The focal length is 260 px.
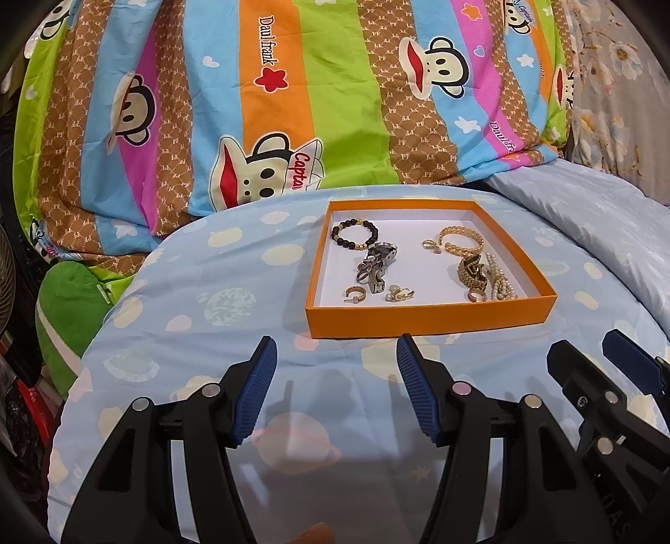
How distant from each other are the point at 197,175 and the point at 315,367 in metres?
0.433

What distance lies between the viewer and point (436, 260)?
260 mm

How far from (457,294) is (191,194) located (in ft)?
1.548

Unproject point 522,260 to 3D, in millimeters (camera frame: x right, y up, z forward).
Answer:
(188, 11, 208)

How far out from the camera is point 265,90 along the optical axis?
0.391m

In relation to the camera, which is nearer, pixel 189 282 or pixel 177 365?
pixel 177 365

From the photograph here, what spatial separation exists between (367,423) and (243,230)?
0.301 metres

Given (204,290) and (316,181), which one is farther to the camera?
(316,181)

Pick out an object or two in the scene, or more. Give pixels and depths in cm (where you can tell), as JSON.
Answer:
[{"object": "striped cartoon-monkey quilt", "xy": [293, 104], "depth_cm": 41.3}, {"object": "gold hoop earring", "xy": [356, 293]}, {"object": "gold watch", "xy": [473, 272], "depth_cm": 22.4}, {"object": "green cushion", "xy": [71, 309]}, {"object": "silver watch", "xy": [377, 263], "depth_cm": 24.8}, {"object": "gold chain bracelet", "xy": [461, 242]}]

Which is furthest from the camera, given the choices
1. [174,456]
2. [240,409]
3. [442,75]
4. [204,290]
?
[442,75]

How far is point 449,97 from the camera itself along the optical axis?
0.461 metres

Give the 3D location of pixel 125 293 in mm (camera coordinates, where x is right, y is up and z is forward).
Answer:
(-266, -28, 247)

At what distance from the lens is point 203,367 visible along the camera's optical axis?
0.169 m

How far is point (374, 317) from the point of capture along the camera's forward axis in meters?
0.173

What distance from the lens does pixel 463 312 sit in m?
0.166

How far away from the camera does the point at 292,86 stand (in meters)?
0.409

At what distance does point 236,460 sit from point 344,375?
0.299ft

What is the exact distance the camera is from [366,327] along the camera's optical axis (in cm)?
17.8
